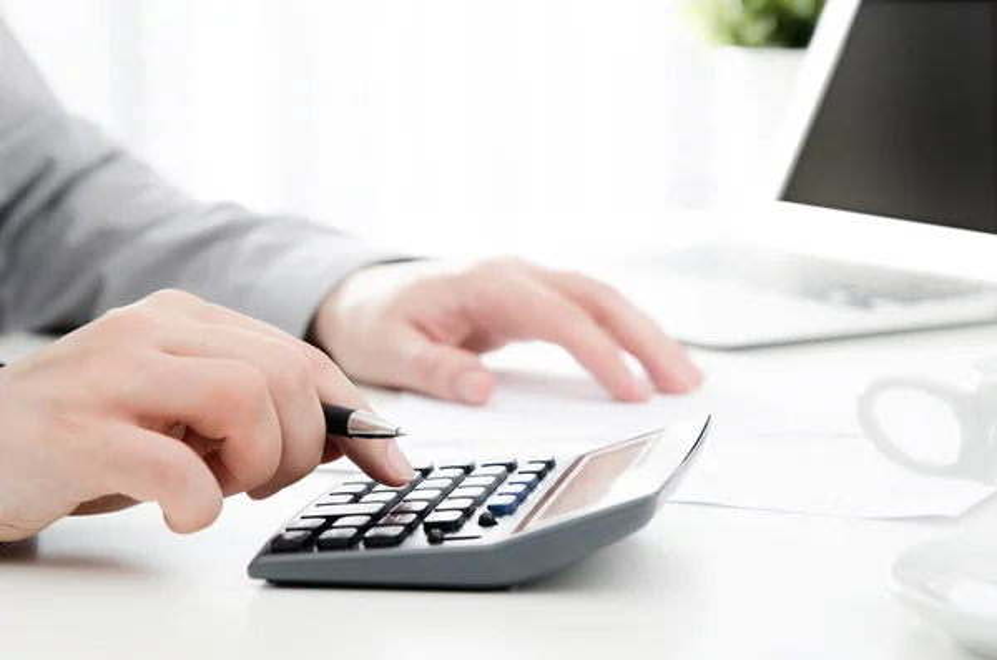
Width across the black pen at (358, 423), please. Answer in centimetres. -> Roughly 1.0 centimetres
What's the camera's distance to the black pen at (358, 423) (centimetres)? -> Roughly 91.5 centimetres
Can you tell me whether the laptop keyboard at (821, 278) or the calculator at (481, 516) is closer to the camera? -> The calculator
